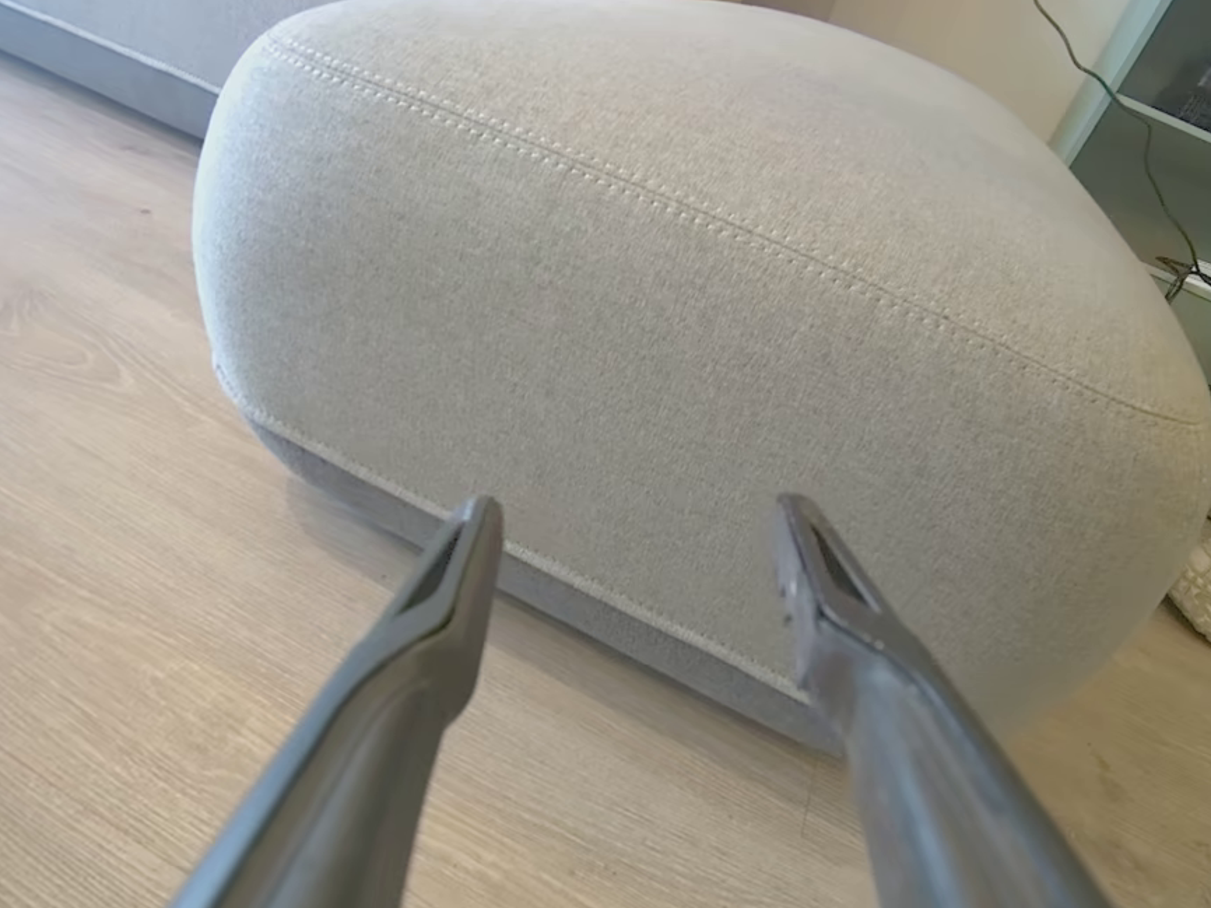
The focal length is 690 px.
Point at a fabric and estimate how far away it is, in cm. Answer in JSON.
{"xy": [653, 265], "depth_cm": 31.2}
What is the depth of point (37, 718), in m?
0.38
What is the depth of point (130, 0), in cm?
79.9
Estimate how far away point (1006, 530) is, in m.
0.30
